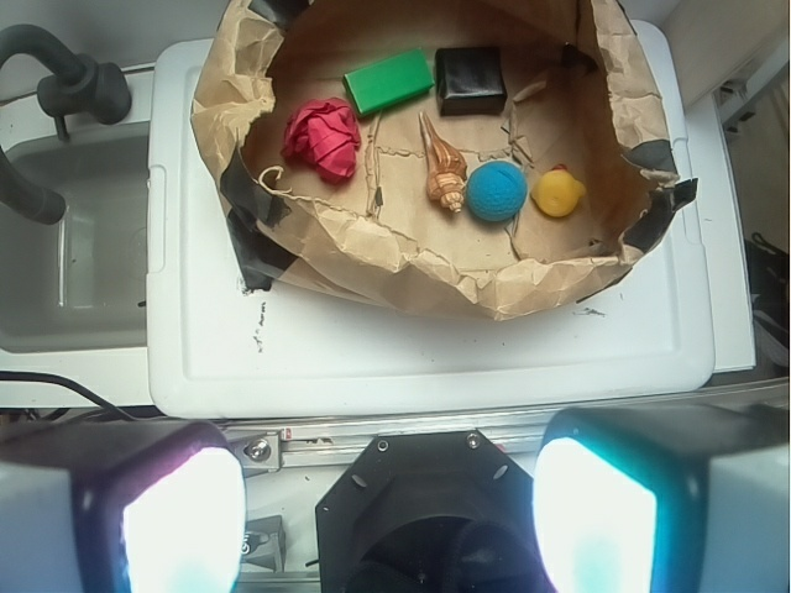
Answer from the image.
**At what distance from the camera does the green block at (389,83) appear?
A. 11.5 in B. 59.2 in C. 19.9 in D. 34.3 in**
A. 11.5 in

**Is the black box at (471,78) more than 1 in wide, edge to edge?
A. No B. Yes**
B. Yes

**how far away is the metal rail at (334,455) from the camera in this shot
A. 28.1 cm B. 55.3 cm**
A. 28.1 cm

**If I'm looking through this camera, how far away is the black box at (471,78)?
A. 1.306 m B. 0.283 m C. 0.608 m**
B. 0.283 m

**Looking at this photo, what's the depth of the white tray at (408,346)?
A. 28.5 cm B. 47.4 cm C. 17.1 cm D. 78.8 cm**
A. 28.5 cm

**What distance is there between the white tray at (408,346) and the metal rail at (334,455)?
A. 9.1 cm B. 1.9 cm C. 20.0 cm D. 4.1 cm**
A. 9.1 cm

